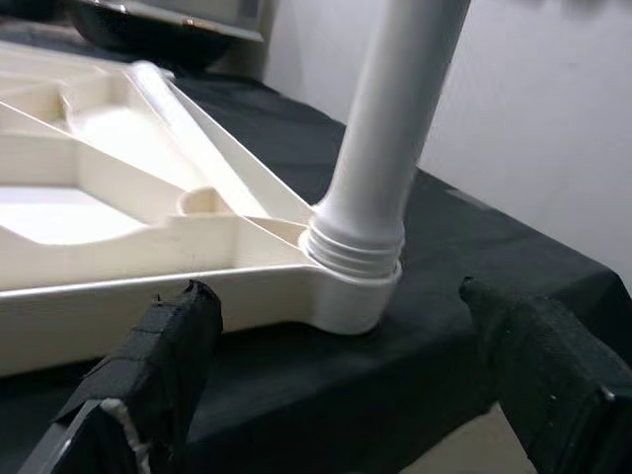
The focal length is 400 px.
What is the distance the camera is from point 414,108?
0.623 feet

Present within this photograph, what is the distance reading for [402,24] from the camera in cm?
17.8

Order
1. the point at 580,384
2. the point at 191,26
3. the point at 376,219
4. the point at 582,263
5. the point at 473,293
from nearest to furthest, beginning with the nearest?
the point at 580,384, the point at 473,293, the point at 376,219, the point at 582,263, the point at 191,26

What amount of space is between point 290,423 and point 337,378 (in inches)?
1.24

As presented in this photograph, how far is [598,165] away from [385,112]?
43.9 cm

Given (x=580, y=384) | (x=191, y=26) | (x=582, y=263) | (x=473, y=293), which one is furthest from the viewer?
(x=191, y=26)

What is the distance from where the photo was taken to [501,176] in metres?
0.58

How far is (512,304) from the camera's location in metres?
0.09

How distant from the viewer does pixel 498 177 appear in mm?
581

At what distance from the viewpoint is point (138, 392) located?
2.47 inches

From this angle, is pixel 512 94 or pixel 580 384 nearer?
pixel 580 384

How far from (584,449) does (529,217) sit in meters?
0.54

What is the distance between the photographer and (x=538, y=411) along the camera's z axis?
2.92 inches

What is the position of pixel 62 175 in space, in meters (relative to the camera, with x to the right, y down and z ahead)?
(-0.180, -0.044, 0.281)

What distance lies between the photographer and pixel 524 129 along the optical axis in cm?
55.4

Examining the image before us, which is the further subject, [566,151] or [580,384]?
[566,151]

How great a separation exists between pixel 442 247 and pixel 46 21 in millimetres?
1053

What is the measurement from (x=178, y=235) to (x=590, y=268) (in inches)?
18.25

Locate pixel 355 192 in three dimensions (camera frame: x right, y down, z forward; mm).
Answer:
(18, -24, 209)

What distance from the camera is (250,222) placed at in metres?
0.23

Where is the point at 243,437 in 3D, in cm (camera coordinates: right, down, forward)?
(-3.2, 8.4, 16.9)

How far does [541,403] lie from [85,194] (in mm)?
297
